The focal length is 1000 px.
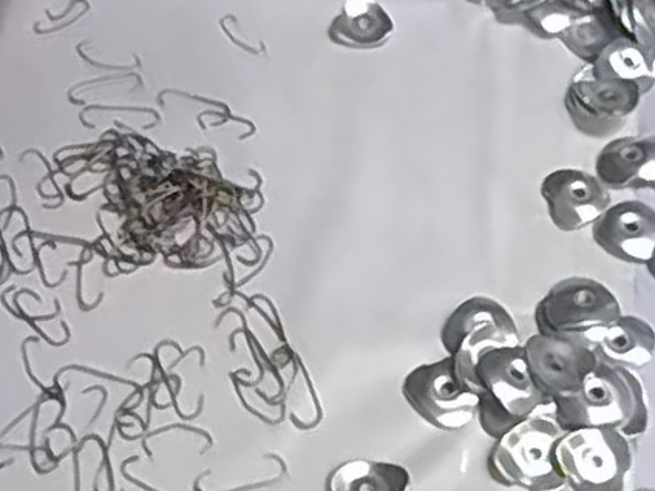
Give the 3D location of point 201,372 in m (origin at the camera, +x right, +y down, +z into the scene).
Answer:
(-0.062, 0.063, 0.497)

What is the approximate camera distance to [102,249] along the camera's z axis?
53.3cm

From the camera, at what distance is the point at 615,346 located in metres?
0.50

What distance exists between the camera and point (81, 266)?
0.53 meters

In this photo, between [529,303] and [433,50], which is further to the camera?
[433,50]

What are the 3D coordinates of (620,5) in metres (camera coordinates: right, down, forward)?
(0.178, -0.146, 0.604)

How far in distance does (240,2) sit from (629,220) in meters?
0.27

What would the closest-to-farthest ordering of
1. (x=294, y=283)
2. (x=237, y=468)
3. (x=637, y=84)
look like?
1. (x=237, y=468)
2. (x=294, y=283)
3. (x=637, y=84)

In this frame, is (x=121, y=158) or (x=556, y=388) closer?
(x=556, y=388)

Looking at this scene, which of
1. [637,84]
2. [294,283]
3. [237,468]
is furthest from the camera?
[637,84]

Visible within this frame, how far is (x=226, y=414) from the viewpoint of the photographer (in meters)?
0.49

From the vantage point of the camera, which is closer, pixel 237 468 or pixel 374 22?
pixel 237 468

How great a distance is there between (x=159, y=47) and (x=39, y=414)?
0.23 m

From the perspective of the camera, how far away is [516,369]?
1.588 feet

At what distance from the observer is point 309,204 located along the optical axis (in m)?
0.55

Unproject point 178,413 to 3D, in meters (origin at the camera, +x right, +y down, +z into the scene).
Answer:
(-0.072, 0.081, 0.487)

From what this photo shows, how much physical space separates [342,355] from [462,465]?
3.16 inches

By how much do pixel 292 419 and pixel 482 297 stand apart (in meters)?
0.12

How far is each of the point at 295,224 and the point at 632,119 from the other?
203mm

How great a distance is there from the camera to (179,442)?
0.48m

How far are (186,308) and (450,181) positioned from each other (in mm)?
162

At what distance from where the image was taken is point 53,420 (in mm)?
485

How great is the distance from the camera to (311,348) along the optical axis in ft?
1.65
